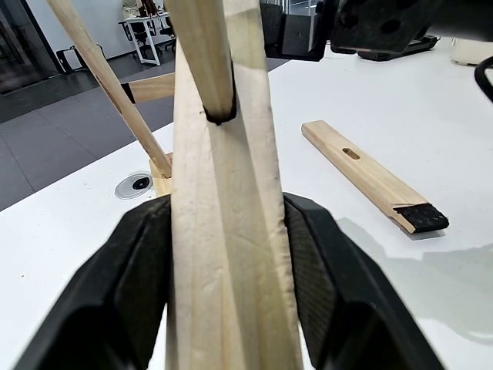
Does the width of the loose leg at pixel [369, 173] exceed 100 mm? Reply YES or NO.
NO
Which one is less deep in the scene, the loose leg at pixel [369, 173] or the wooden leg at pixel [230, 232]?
Going with the wooden leg.
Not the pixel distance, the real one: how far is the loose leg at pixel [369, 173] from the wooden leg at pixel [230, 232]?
It's about 274 mm.
